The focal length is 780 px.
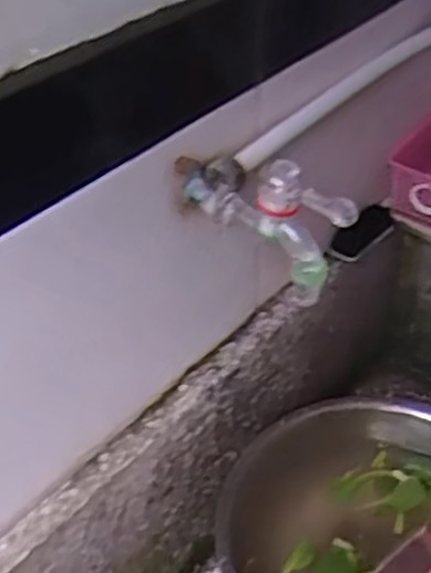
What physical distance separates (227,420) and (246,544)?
11.8 centimetres

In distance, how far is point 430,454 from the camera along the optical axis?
2.498 feet

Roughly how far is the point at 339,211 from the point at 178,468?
284 millimetres

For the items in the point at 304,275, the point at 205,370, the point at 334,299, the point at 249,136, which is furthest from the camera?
the point at 334,299

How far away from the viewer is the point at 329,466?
0.759 m

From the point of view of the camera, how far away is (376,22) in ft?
2.108

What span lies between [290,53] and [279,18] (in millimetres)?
64

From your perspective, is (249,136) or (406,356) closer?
(249,136)

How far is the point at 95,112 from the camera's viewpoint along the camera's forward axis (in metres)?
0.550

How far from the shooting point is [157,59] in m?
0.537

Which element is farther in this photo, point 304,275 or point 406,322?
point 406,322

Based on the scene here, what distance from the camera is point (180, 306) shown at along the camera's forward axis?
26.87 inches

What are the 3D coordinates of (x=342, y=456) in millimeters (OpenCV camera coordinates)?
(126, 168, 761)

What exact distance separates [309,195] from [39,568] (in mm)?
319

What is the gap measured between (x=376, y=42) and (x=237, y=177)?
223 mm

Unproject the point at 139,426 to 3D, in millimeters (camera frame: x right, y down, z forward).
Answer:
(-59, 110, 612)

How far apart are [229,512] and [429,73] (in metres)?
0.454

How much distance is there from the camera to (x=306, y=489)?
0.744 metres

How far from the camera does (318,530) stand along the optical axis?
71.1cm

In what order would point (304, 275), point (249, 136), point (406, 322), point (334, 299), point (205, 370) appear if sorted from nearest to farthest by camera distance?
point (304, 275) < point (249, 136) < point (205, 370) < point (334, 299) < point (406, 322)

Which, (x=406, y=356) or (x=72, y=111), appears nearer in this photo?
(x=72, y=111)

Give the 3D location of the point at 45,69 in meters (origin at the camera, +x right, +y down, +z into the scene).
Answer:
(-0.084, -0.109, 0.400)

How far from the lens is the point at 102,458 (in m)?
0.590
